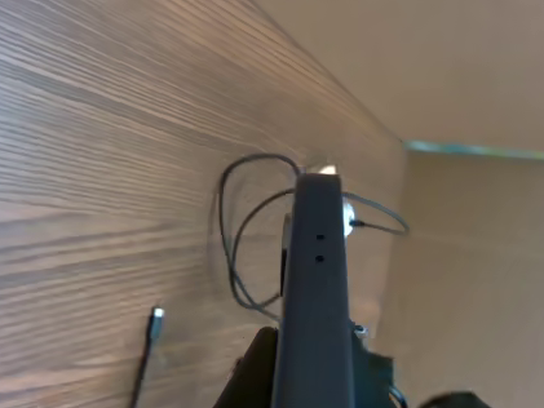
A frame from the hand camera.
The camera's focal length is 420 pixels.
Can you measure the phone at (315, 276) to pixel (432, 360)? roughly 103.7 centimeters
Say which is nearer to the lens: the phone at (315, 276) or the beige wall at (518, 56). the phone
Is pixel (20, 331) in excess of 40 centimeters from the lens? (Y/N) N
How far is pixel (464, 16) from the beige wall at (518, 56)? roughly 11.8 centimeters
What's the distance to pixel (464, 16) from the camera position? roughly 43.4 centimeters
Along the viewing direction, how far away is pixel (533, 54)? roughly 48.7 centimeters
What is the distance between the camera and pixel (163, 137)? roughly 38.8 centimeters
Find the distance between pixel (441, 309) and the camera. roughly 98.9 centimeters
